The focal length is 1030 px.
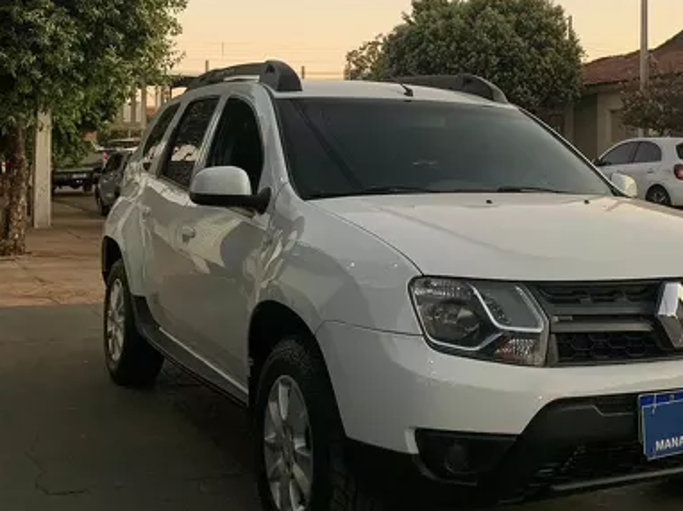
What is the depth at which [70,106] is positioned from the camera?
44.8 ft

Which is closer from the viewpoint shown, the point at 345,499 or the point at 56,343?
the point at 345,499

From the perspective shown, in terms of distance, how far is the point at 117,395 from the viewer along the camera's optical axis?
6.20 m

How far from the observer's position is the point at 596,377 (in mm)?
2951

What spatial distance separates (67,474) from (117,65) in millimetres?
8976

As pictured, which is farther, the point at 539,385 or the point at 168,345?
the point at 168,345

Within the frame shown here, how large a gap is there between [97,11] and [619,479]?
1052 cm

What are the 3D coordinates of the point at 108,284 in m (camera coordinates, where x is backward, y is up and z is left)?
(-6.58, -0.17, 1.42)

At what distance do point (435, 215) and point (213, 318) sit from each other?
1.32 metres

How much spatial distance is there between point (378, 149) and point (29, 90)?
9.09 meters

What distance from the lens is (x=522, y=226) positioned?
134 inches

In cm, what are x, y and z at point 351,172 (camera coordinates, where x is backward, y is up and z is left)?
(-410, 33, -4)

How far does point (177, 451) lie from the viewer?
16.5 ft

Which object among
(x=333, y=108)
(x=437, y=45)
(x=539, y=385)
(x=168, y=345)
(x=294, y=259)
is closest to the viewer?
(x=539, y=385)

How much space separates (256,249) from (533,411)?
1467 millimetres

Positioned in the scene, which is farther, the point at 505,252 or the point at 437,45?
the point at 437,45

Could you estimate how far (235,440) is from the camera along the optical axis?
522cm

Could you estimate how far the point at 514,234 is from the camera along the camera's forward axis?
3299 millimetres

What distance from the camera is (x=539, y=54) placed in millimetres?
31670

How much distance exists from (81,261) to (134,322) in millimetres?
7804

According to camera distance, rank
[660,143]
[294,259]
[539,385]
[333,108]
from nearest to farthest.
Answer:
[539,385] < [294,259] < [333,108] < [660,143]

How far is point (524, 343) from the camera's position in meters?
2.98

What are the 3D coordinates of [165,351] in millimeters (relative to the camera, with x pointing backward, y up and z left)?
(-5354, -469, 867)
